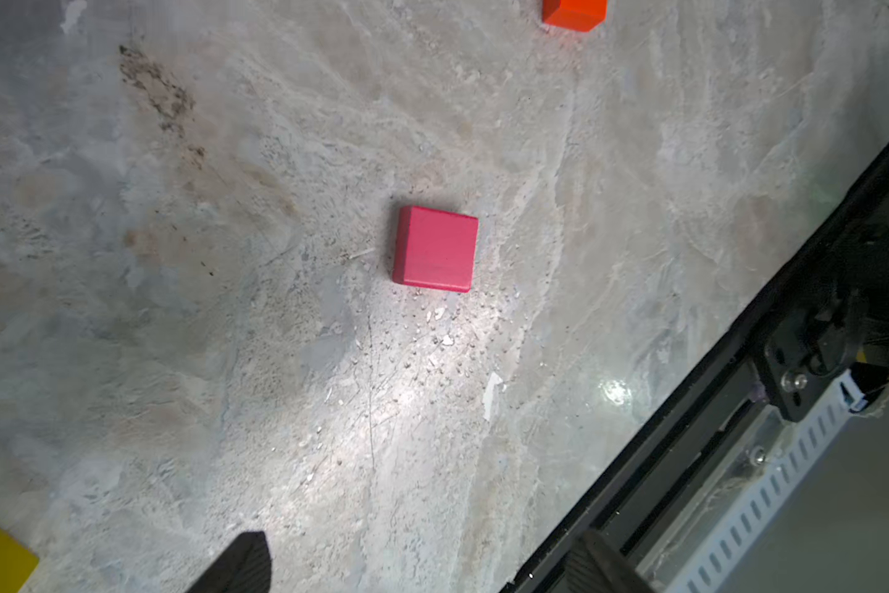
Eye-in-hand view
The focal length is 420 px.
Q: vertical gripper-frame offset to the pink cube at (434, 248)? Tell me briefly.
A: About 0.035m up.
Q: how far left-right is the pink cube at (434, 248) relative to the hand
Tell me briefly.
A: Estimate: 0.008m to the right.
